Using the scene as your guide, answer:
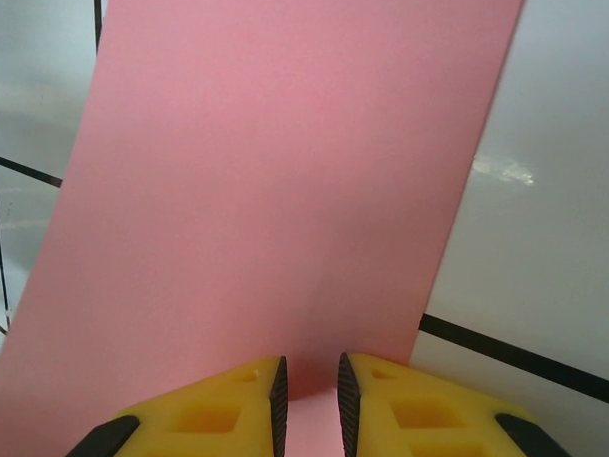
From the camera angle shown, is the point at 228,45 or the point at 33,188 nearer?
the point at 228,45

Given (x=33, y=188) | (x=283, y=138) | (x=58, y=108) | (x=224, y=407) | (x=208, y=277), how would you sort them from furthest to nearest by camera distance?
(x=33, y=188)
(x=58, y=108)
(x=208, y=277)
(x=283, y=138)
(x=224, y=407)

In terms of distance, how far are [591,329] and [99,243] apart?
0.149 metres

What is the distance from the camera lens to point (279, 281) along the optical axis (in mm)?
99

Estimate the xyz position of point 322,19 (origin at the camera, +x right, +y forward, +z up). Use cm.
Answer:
(0.4, 8.0, 4.3)

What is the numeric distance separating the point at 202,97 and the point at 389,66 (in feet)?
0.168

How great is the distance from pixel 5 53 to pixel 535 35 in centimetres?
19.2

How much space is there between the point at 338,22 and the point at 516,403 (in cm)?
8.1

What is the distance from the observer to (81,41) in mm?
130

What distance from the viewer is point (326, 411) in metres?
0.098

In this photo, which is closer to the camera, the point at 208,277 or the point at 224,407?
the point at 224,407

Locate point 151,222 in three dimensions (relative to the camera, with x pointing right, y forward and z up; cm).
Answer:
(-4.9, 12.6, 0.2)

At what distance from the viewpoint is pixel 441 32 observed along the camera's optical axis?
6.8 centimetres

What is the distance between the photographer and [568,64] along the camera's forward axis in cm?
6.0

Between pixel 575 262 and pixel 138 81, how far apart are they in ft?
0.386

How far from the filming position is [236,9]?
0.301 feet

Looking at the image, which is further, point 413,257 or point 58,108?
point 58,108

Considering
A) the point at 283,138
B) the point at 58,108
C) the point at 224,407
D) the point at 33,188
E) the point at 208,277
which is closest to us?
the point at 224,407

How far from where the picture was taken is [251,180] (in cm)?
9.8

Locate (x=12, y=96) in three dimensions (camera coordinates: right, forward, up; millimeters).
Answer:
(-122, 164, 55)

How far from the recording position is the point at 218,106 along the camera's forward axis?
0.100m

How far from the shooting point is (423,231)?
0.253 ft

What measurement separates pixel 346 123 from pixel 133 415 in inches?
2.61
